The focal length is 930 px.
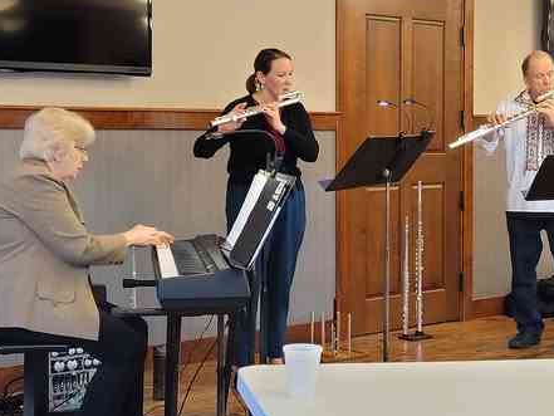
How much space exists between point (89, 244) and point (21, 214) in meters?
0.22

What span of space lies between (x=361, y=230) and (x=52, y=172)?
2.43m

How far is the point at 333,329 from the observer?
183 inches

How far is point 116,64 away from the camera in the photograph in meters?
4.04

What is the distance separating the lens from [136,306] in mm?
3745

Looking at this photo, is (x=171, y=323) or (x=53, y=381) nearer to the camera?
(x=171, y=323)

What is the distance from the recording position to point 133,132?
415 centimetres

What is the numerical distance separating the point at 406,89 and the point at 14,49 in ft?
7.22

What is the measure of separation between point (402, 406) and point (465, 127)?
13.5 feet

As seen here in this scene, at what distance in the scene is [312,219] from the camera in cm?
477

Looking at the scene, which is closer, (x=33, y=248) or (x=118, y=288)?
(x=33, y=248)

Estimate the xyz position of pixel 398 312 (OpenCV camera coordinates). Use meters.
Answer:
(0.68, 0.58, 5.15)

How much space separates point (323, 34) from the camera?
15.6ft

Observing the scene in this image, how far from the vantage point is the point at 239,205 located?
3709mm

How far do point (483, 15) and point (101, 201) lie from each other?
2.59m

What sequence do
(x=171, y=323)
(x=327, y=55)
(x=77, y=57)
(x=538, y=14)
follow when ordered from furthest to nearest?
(x=538, y=14) → (x=327, y=55) → (x=77, y=57) → (x=171, y=323)

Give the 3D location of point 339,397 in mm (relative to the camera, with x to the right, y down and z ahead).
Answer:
(98, 297, 1459)

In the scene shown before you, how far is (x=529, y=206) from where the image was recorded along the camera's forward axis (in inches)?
169

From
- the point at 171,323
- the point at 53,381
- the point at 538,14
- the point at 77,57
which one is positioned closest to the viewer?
the point at 171,323

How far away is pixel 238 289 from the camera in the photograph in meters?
2.51

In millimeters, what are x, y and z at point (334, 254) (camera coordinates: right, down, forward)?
(303, 244, 4872)

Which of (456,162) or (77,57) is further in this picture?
(456,162)

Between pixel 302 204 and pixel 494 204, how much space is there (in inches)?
84.9
